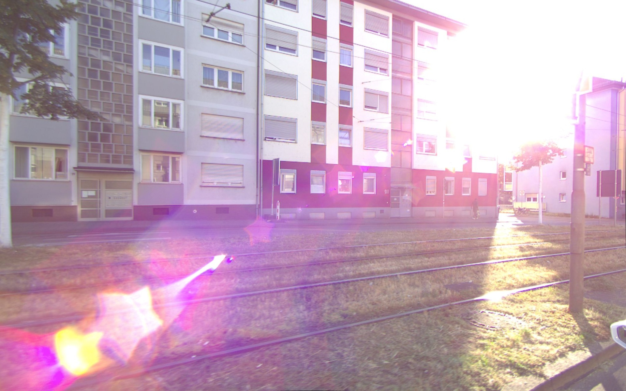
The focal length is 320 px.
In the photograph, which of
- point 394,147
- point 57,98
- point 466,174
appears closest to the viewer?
point 57,98

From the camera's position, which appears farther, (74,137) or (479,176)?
(479,176)

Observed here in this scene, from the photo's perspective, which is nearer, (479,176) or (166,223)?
(166,223)

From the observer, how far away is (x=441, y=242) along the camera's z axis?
921cm

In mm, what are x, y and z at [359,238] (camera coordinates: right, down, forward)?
(1400, 1222, 10176)

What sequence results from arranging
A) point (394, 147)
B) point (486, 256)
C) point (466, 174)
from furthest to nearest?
point (466, 174)
point (394, 147)
point (486, 256)

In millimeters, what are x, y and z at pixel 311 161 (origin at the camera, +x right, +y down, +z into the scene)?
(-240, -2398, 21775)

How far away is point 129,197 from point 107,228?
137 inches

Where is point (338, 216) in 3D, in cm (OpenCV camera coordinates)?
(161, 127, 2222)

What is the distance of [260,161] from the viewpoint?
20.2 meters

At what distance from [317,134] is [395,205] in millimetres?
8473

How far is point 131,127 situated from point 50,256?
11.8m

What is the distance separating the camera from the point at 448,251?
7.96 meters

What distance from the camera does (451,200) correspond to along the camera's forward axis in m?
27.8

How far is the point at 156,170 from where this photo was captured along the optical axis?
17353mm

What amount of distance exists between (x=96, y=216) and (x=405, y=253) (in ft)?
51.7

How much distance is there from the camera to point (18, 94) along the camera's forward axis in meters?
7.86

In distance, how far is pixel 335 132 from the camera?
22.5 m

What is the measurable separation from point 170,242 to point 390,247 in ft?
19.6

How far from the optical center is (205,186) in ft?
61.1

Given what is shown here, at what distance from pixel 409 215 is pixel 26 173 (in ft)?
78.0

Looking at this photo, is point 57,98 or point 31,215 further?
point 31,215

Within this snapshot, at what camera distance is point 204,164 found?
18661 millimetres
